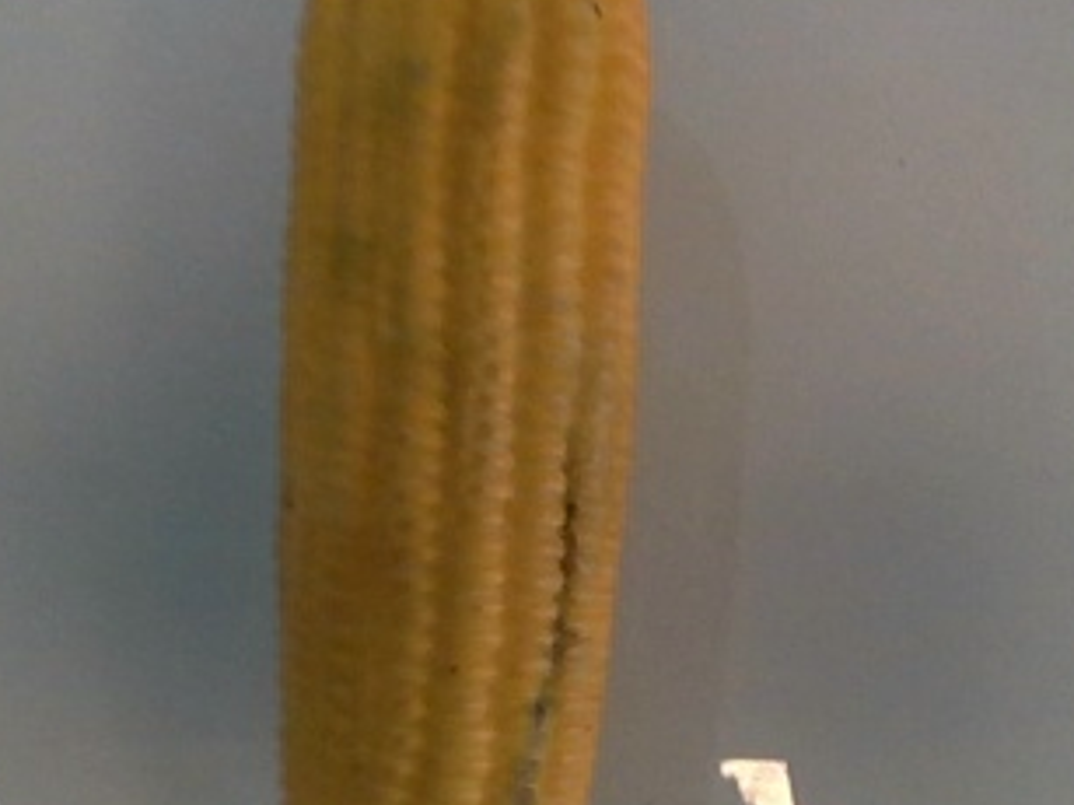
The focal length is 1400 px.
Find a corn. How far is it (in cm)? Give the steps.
Location: (474, 43)
Endpoints: (286, 431), (628, 447)
Span in the image = √((628 - 286)² + (447 - 431)²) = 342 px
True span ≈ 4.5 cm
Distance = focal length × true span / span in the image = 1400 × 4.5 / 342 = 18.4 cm
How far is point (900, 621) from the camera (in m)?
0.219
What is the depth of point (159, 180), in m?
0.230
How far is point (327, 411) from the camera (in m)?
0.180
